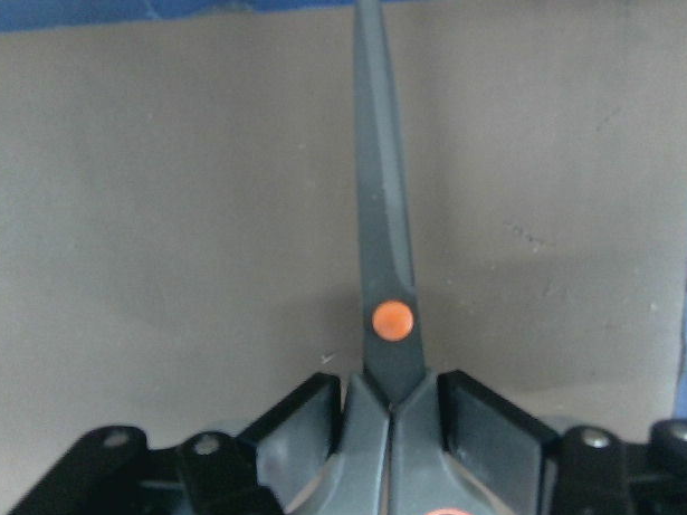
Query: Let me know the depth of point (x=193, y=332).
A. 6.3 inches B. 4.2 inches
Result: A.
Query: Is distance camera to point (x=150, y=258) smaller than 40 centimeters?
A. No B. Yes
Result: B.
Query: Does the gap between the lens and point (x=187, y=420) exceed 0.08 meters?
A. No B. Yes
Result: B.
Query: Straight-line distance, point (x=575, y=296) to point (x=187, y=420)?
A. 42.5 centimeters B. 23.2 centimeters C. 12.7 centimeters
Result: C.
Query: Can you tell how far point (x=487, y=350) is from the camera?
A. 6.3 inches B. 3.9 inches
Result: A.
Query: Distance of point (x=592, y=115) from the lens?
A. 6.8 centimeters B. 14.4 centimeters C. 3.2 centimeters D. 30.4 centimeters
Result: B.
